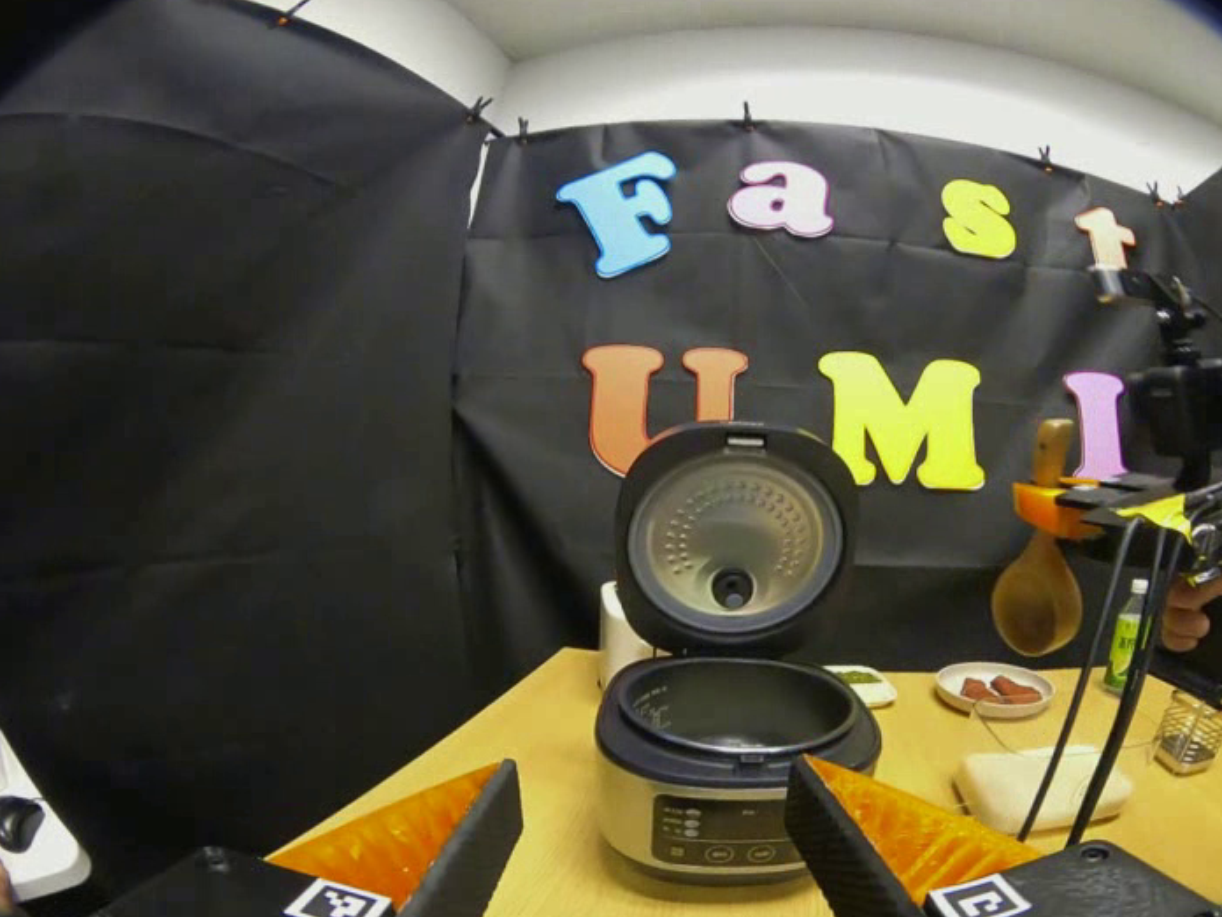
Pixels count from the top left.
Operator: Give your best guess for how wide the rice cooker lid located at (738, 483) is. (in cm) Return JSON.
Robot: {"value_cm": 20.9}
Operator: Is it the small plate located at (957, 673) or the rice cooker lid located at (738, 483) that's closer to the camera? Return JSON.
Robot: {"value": "rice cooker lid"}
